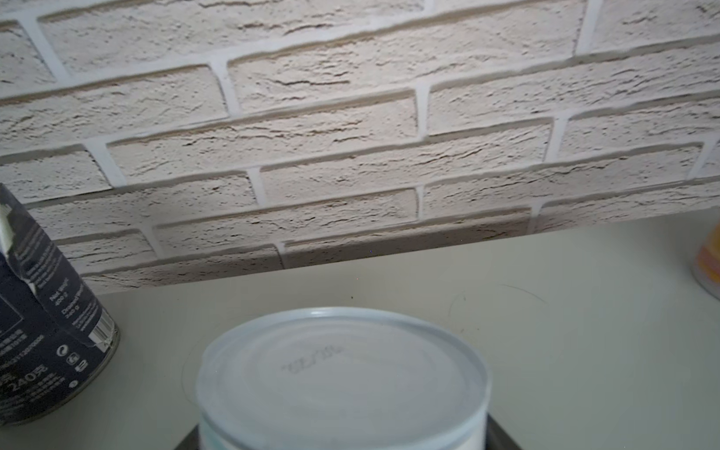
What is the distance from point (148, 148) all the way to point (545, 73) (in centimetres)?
38.5

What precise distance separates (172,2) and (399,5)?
0.179 meters

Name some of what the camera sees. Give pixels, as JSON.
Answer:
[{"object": "white-lidded can", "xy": [342, 394]}]

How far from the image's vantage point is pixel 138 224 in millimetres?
332

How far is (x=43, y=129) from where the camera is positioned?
10.76 inches

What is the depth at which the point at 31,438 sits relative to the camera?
143 mm

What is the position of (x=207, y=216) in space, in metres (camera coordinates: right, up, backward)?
(-0.177, 0.008, -0.334)

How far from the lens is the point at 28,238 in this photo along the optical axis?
14.6 cm

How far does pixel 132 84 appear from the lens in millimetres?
262

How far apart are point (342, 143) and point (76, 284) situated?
0.232m

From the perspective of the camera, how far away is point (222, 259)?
0.366 metres

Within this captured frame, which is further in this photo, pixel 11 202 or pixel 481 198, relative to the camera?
pixel 481 198

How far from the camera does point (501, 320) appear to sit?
0.567ft

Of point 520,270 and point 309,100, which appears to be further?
point 309,100

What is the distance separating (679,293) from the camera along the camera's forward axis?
0.174 metres

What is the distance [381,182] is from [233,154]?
15.7 centimetres

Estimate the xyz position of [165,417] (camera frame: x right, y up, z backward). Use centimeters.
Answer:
(-10.3, -9.5, -14.6)

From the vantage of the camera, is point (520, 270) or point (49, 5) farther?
point (49, 5)
